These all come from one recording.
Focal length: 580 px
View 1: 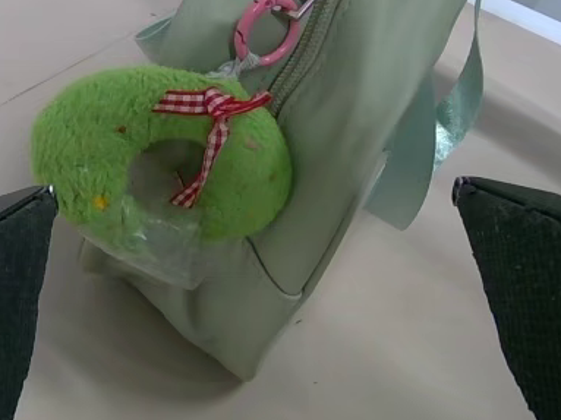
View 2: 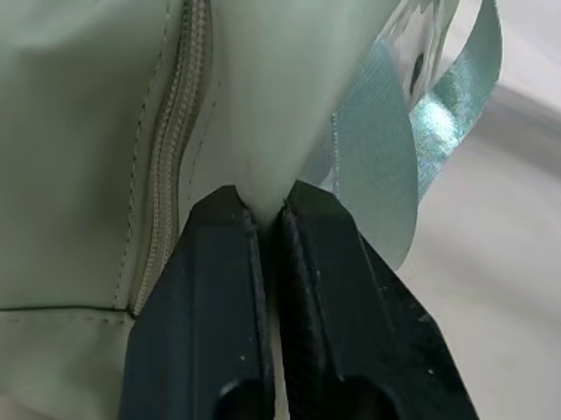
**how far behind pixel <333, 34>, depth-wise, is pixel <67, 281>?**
1.4 in

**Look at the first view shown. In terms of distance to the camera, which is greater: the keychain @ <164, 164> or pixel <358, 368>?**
Pixel <358, 368>

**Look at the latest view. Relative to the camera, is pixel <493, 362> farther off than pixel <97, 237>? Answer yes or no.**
Yes

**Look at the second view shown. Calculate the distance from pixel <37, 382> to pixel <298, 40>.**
4.1 in

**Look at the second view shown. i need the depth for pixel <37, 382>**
5.4 in

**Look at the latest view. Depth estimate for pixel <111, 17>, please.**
3.6 in

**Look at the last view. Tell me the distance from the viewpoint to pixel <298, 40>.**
3.3 in

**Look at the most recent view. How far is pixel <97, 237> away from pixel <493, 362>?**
7.3 in

